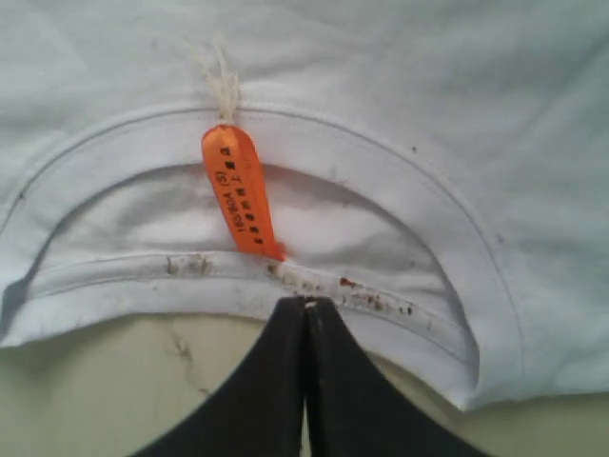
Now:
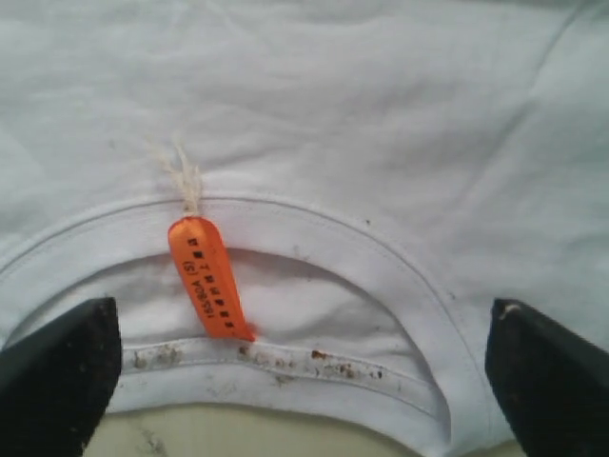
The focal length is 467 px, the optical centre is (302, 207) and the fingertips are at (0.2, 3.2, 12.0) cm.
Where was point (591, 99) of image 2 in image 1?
out of view
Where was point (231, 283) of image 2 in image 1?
[263, 199]
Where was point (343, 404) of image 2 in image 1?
[369, 335]
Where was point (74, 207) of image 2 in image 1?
[115, 107]
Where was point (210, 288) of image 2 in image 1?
[241, 202]
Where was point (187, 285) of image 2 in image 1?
[219, 196]
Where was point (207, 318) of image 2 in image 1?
[238, 232]
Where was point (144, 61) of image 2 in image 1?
out of view
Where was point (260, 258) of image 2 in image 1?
[296, 178]
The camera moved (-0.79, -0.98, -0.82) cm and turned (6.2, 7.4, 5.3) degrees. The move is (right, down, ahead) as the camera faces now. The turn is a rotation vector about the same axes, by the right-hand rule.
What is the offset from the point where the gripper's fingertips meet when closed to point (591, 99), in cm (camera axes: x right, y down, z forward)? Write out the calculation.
In image 1: out of view, so can't triangulate
Estimated depth ≈ 16.3 cm
Right of the camera ≈ 9.9 cm
Down from the camera ≈ -3.7 cm
Offset = (right, down, depth) − fingertips = (9.9, -3.7, 16.3) − (0.2, 3.2, 12.0) = (9.7, -6.9, 4.3) cm
Between the fingers? no
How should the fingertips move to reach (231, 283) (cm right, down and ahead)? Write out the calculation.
In image 1: (263, 199)
Lens distortion: small
Without the rotation = (263, 199) rotated by (-6.2, -7.4, -5.3) degrees = (203, 257)
Parallax in x = 203 − 231 = -28 px
Pixels from centre = 203 − 302 = -99 px
Depth = (focal length × move right − pixels from centre × move ahead) ÷ parallax = (467 × (-0.79) − (-99) × (-0.82)) ÷ (-28) = (-368.93 − 81.18) ÷ (-28) = -450.11 ÷ (-28) = 16.1 cm
Right of the camera = (x − centre x) × depth ÷ focal length = (231 − 302) × 16.1 ÷ 467 = -2.4 cm
Down from the camera = (y − centre y) × depth ÷ focal length = (283 − 207) × 16.1 ÷ 467 = 2.6 cm
Offset = (right, down, depth) − fingertips = (-2.4, 2.6, 16.1) − (0.2, 3.2, 12.0) = (-2.6, -0.6, 4.1) cm
Between the fingers? no
